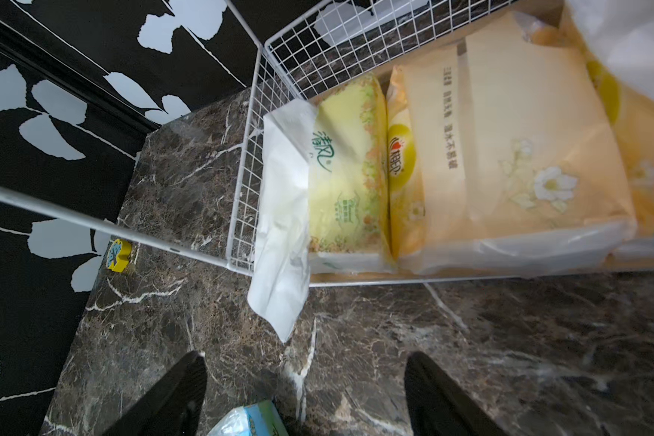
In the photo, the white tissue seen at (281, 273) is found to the left of the gripper.
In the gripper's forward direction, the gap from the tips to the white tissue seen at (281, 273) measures 0.060 m.
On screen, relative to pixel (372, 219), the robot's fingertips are lower.
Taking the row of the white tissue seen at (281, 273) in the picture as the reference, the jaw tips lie below it.
